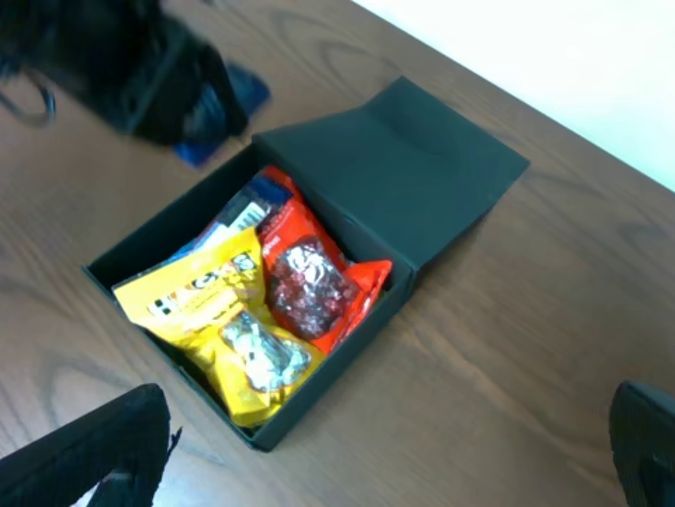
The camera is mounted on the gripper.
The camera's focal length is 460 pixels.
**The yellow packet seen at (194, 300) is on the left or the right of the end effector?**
left

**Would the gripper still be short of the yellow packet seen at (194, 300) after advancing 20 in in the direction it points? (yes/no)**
No

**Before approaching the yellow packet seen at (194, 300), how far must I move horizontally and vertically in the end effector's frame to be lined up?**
5.6 in left, then 4.1 in down

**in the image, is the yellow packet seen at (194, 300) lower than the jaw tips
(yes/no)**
No

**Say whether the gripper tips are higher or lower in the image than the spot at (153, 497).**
Higher

